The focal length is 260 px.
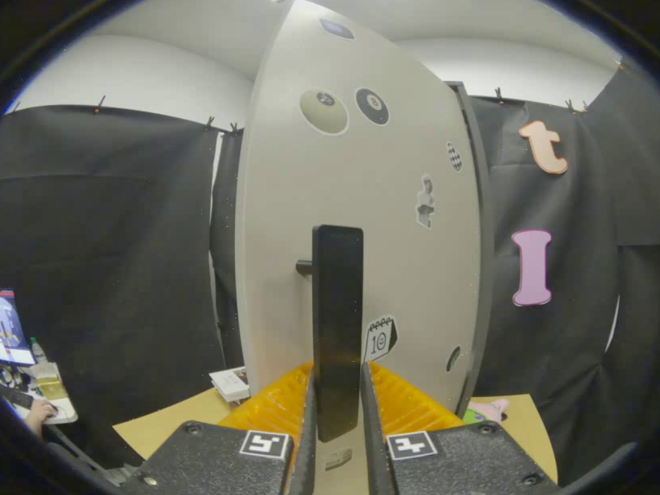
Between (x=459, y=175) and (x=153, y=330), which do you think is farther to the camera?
(x=153, y=330)

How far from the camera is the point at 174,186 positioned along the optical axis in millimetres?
1022

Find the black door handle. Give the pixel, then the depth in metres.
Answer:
(338,324), 0.117 metres

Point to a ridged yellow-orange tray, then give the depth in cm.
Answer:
(274, 404), 8.9 cm

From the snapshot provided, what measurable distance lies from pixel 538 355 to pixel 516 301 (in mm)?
277

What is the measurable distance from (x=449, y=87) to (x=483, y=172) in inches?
7.62

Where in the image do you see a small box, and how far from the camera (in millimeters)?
[231, 383], 664 millimeters

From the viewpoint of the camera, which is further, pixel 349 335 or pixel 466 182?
pixel 466 182

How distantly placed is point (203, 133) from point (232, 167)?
0.922 feet

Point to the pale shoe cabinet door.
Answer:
[370,236]

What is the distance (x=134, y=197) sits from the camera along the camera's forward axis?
866mm

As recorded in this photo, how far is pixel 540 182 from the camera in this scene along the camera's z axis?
674 mm

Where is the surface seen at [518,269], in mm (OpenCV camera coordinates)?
(630, 71, 716)

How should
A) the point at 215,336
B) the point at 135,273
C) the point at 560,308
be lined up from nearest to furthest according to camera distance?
1. the point at 560,308
2. the point at 135,273
3. the point at 215,336

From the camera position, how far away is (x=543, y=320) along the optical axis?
663mm

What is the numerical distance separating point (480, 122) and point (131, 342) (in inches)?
67.01

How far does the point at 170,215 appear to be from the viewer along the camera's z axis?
1.01 meters

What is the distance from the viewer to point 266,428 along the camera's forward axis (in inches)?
2.82

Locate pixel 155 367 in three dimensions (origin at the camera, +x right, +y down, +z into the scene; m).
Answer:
(-0.779, 0.576, 0.853)

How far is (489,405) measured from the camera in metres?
0.51

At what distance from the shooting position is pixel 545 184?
0.66m
